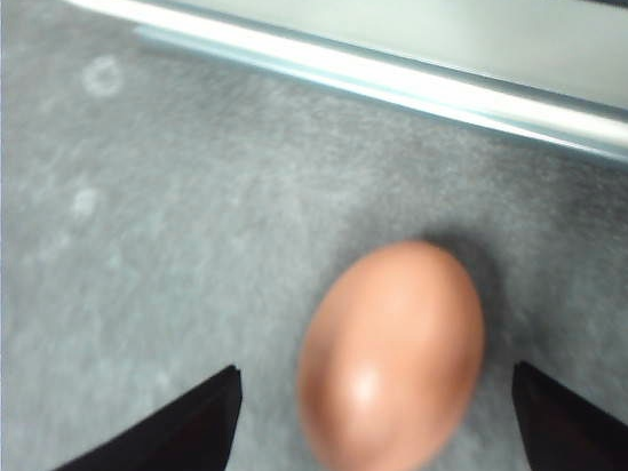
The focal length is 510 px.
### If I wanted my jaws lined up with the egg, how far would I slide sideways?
right: 0.003 m

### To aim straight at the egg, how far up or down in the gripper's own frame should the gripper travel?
up: 0.007 m

